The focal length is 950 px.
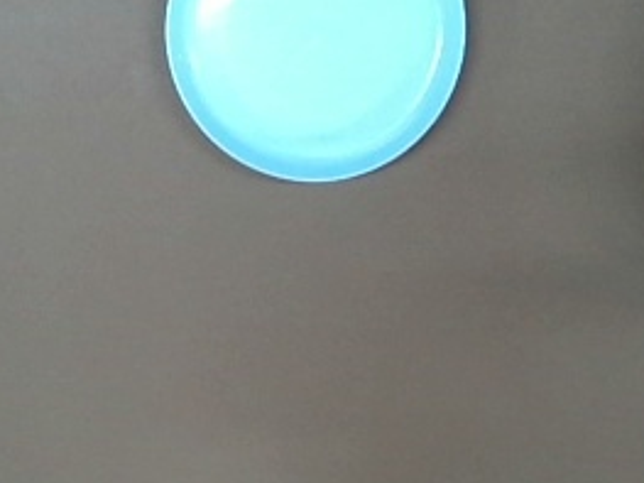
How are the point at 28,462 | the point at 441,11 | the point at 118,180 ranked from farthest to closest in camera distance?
1. the point at 28,462
2. the point at 118,180
3. the point at 441,11

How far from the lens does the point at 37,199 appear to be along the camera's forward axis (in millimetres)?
628

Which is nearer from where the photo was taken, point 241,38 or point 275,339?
point 241,38

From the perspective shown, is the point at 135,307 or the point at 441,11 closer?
the point at 441,11

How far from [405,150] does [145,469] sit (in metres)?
0.286

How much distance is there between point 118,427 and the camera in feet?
2.166

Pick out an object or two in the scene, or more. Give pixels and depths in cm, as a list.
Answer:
- blue plate [314,28]: 59.5 cm

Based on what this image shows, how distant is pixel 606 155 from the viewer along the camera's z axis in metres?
0.614

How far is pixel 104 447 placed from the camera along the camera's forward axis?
0.664m

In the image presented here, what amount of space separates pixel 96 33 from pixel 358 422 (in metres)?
0.313

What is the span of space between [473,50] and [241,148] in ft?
0.525

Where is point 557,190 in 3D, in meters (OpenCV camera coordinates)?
(0.152, -0.034, 0.620)

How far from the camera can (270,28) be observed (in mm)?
594

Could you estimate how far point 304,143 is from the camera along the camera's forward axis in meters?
0.610

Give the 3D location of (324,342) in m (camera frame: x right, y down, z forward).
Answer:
(0.001, 0.067, 0.644)

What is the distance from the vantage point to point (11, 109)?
0.616 metres

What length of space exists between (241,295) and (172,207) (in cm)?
7.5

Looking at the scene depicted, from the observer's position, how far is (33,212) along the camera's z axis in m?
0.630
